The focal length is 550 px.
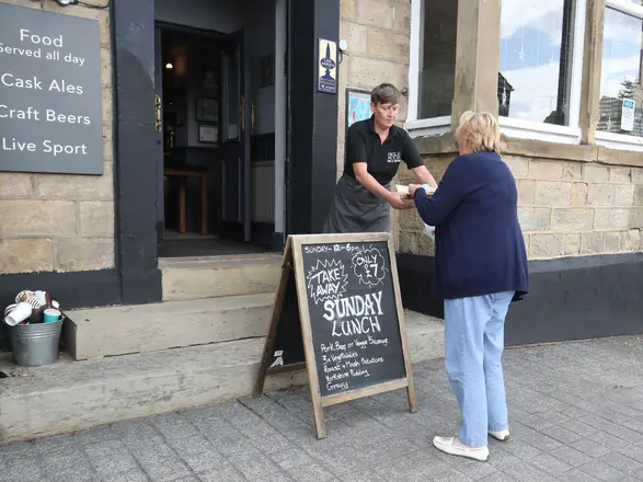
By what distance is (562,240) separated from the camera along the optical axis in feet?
17.0

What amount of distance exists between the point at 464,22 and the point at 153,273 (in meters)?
3.29

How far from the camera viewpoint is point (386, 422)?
324cm

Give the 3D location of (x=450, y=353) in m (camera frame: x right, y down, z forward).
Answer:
(0.68, 0.59, 2.88)

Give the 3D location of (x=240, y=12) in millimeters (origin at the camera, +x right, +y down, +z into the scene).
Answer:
(-981, -2770, 6685)

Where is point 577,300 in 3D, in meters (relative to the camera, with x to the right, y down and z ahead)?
(2.50, 0.58, 5.28)

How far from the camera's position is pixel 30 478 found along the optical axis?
255 cm

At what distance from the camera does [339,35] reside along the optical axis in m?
4.78

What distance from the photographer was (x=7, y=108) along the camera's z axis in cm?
353

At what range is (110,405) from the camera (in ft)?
10.2

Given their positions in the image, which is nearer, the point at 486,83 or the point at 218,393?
the point at 218,393

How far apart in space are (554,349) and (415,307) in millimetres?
1304

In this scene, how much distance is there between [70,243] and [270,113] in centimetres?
301

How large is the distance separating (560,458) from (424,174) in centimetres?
194

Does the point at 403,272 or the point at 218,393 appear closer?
the point at 218,393

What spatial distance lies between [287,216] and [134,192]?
1.56 m

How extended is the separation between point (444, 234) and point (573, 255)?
3037 millimetres

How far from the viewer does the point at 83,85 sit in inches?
148

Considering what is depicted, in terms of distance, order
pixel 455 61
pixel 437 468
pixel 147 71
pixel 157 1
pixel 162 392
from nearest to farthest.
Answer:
1. pixel 437 468
2. pixel 162 392
3. pixel 147 71
4. pixel 455 61
5. pixel 157 1

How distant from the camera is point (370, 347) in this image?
3.31 m

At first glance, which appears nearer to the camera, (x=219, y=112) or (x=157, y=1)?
(x=157, y=1)

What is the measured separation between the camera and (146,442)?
2919 millimetres

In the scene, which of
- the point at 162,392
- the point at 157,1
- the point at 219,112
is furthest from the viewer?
the point at 219,112
